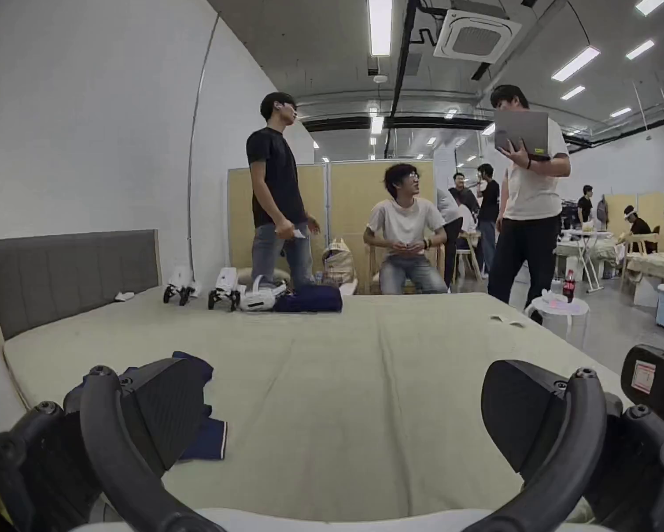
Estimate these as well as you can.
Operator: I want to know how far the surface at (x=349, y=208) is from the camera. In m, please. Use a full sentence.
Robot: The surface at (x=349, y=208) appears at a camera distance of 2.244 m.
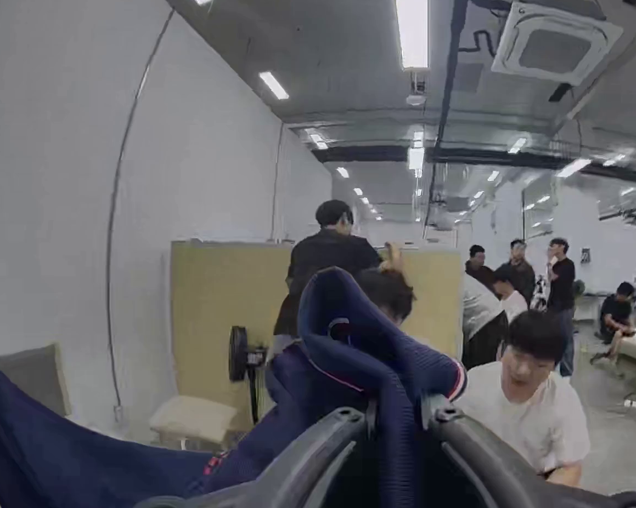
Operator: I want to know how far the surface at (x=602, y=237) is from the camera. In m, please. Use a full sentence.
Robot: The surface at (x=602, y=237) appears at a camera distance of 5.234 m.
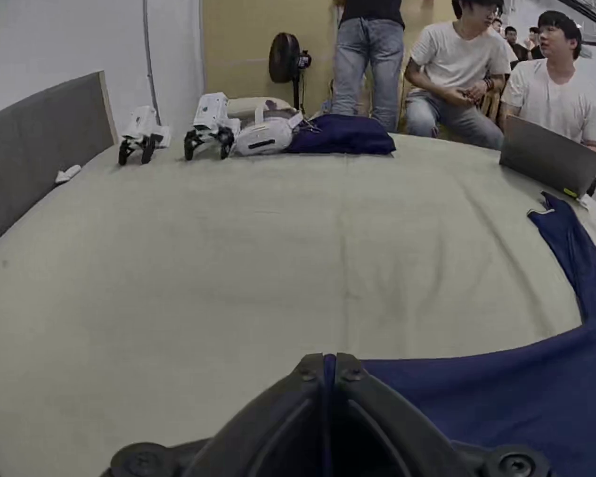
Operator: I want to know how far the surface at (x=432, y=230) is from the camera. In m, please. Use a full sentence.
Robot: The surface at (x=432, y=230) appears at a camera distance of 0.411 m.
